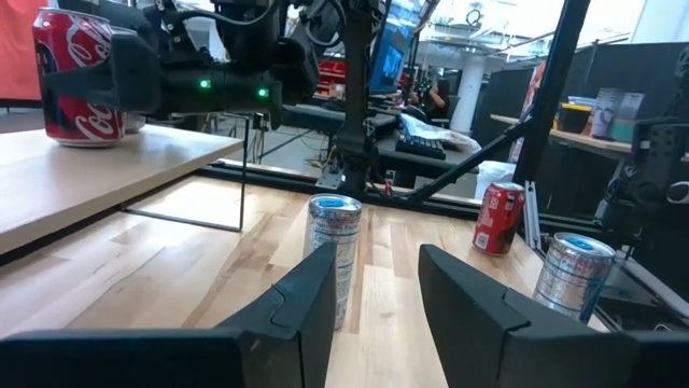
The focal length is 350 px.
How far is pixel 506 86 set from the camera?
402.2 centimetres

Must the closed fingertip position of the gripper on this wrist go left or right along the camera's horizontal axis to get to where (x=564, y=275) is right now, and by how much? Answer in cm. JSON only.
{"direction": "right", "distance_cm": 20.0}

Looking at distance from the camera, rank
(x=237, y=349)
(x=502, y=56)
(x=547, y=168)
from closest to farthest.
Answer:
(x=237, y=349) → (x=547, y=168) → (x=502, y=56)

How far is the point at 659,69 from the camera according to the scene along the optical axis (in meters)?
2.111

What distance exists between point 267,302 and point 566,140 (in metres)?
2.684

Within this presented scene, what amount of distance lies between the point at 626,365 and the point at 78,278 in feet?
1.592

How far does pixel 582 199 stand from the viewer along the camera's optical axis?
8.164ft

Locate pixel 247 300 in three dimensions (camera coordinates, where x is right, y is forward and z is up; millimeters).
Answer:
(-113, 392, -115)

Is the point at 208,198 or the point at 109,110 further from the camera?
the point at 208,198

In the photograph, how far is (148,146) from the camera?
40.0 centimetres

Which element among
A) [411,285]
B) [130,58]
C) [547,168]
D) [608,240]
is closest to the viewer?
[130,58]

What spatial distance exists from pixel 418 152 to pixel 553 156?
2223mm

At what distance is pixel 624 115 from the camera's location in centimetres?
211.4

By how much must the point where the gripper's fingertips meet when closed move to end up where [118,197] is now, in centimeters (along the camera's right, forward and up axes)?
(-18.5, 15.4, 1.9)

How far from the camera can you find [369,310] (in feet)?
1.332

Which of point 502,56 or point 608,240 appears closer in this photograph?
point 608,240

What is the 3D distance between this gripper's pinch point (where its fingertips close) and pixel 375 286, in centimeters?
36.4

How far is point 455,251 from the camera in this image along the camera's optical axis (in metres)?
0.598

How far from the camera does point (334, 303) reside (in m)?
0.095

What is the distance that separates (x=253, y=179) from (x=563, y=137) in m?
2.202

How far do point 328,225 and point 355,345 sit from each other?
137 mm

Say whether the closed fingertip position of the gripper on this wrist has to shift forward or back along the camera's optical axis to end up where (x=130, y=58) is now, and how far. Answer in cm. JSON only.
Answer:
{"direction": "forward", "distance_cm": 17.3}

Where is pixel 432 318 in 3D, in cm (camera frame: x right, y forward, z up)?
(2.3, 9.3, -3.2)

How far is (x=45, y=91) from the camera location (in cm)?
32.8

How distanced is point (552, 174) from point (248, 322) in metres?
3.130

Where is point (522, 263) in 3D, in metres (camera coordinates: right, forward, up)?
(0.299, 0.592, -0.112)

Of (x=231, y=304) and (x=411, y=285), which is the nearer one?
(x=231, y=304)
